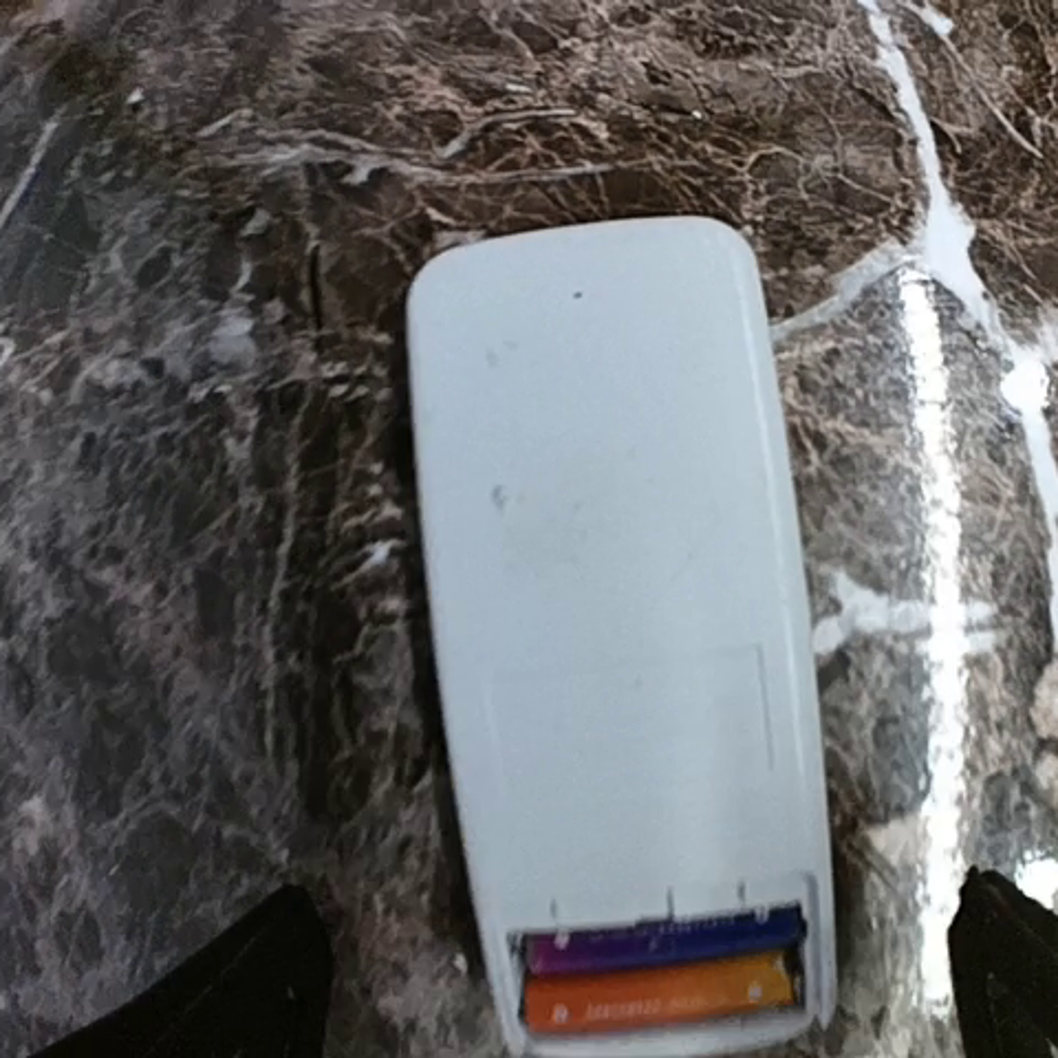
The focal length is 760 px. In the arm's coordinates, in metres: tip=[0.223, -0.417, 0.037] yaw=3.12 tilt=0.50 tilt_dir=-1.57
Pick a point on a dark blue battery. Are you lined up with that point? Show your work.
Dark blue battery: at (660, 942)
Where the gripper would land: (643, 908)
Offset right in the image: about 0.002 m
Offset up in the image: about -0.008 m
Image right, in the arm's axes = (cos(yaw), sin(yaw)) = (cos(3.12), sin(3.12)) = (-1.000, 0.022)
Image up, in the arm's axes = (-sin(yaw), cos(yaw)) = (-0.022, -1.000)
Move = offset right * image right + offset up * image up = 0.002 * (-1.000, 0.022) + (-0.008) * (-0.022, -1.000) = (-0.002, 0.008) m
Goal = tip + move = (0.223, -0.417) + (-0.002, 0.008) = (0.221, -0.409) m
Distance to move = sqrt((-0.002)^2 + 0.008^2) = 0.008 m
Lined up (within 0.02 m)? 0.008 < 0.02, so yes
